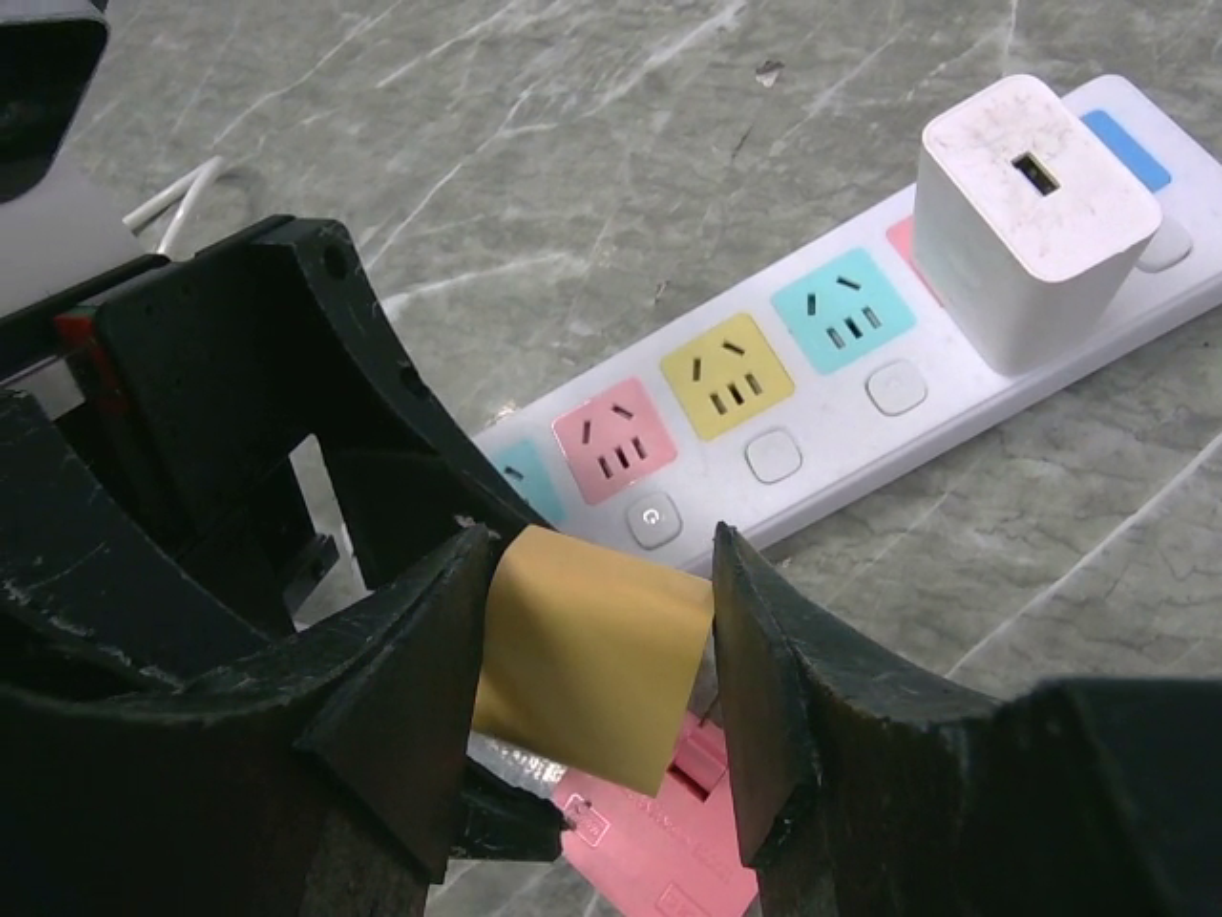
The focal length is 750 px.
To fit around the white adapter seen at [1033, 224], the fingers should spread 6.5 cm.
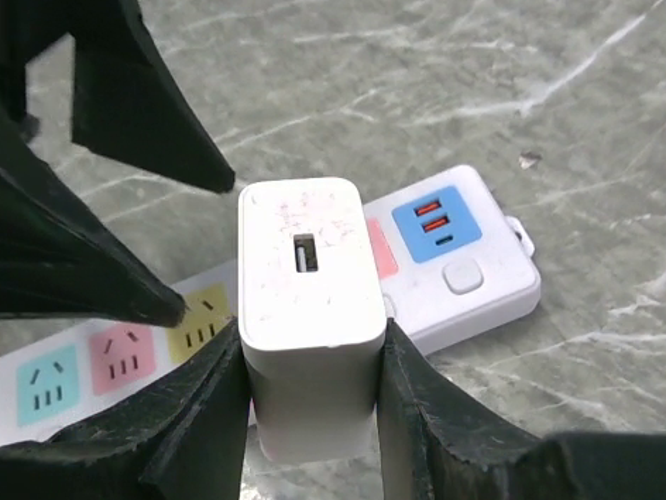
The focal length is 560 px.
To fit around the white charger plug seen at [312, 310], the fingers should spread 3.1 cm.
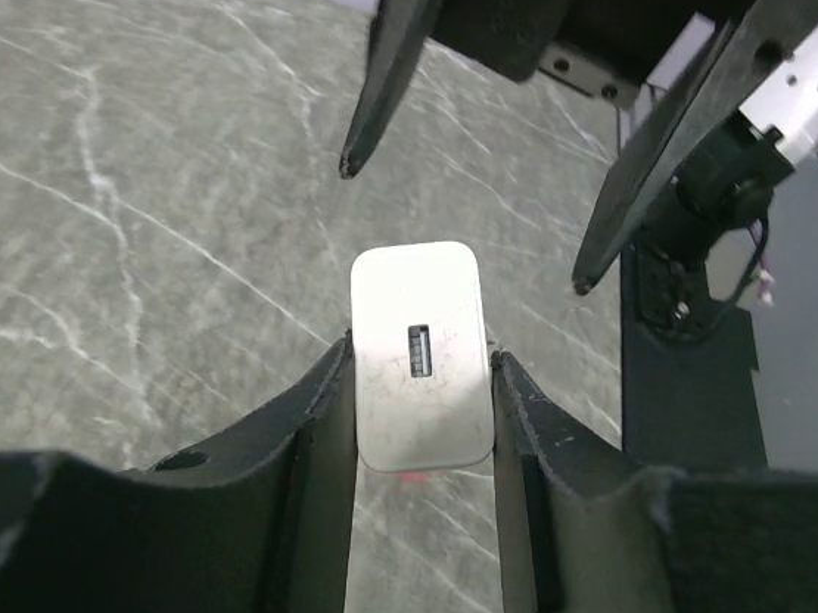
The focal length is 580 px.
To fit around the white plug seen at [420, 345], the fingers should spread 3.1 cm.
